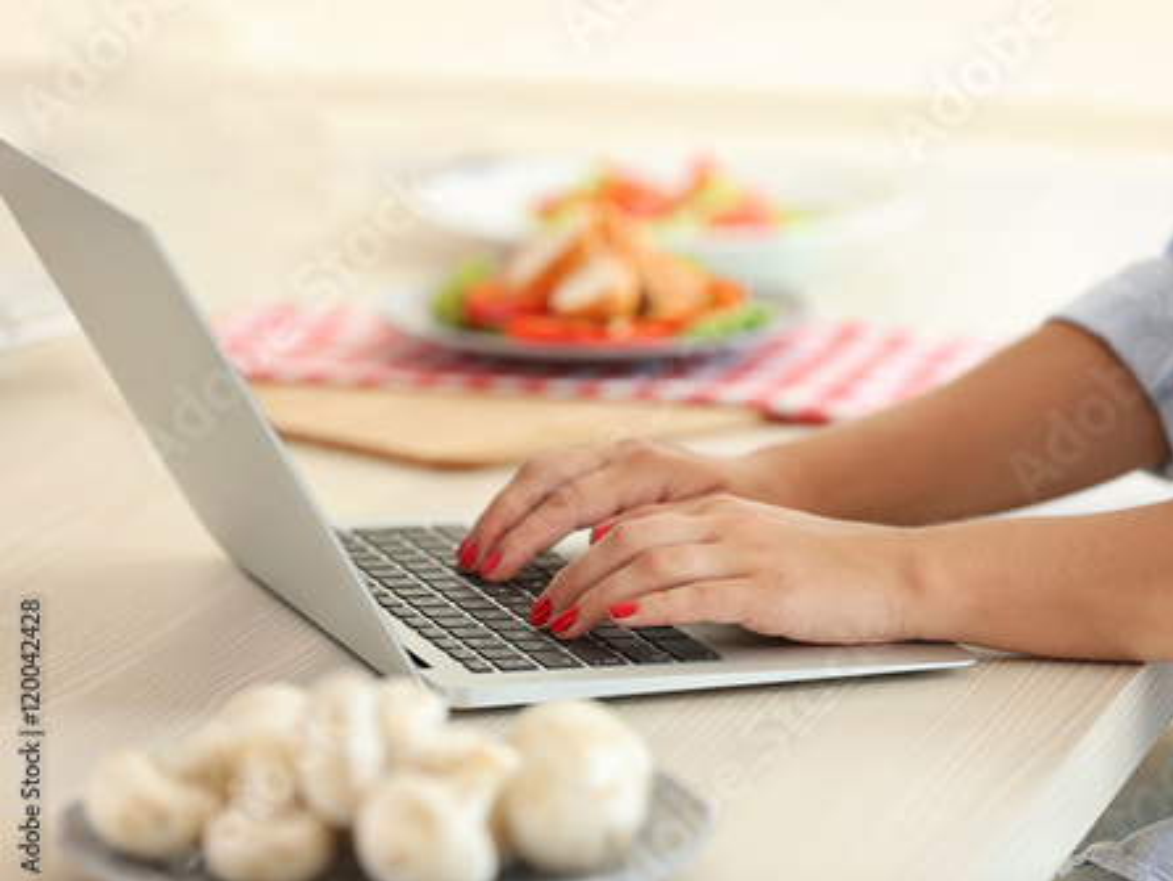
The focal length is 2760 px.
Along the camera's viewing axis, the white mushroom at pixel 577,787 is 84cm out.
The range from the camera to the point at 1013,477 is 121cm.
In this image, the depth of the laptop keyboard is roughly 107cm.
The photo places the red and white checkered cloth at a depth of 146cm.
The camera sees the point at 1124,561 at a depth of 105cm.
Of the point at 345,745 and the point at 461,464, the one nearer the lens is the point at 345,745.
